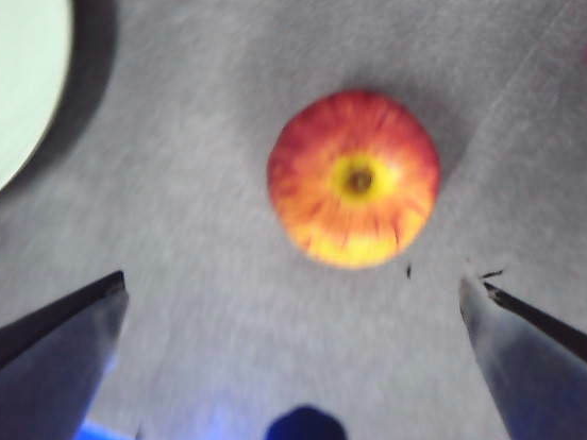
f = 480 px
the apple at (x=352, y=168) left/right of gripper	right
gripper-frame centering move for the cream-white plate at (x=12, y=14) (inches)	left by 6.2, then up by 2.7
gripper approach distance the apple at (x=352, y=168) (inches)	2.3
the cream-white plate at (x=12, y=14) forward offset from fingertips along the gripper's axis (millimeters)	166
